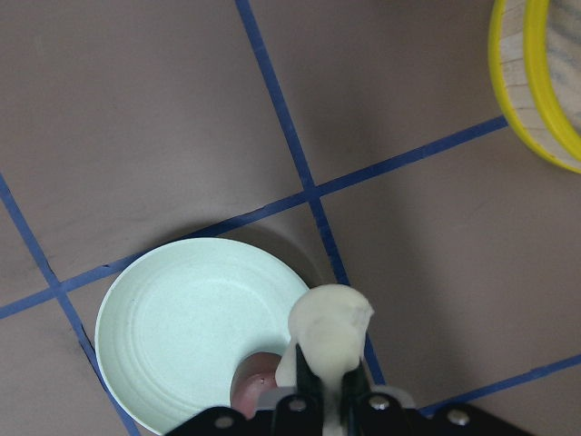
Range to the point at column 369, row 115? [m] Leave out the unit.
0.339

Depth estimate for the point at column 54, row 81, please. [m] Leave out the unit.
0.331

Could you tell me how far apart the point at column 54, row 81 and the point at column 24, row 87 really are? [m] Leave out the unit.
0.025

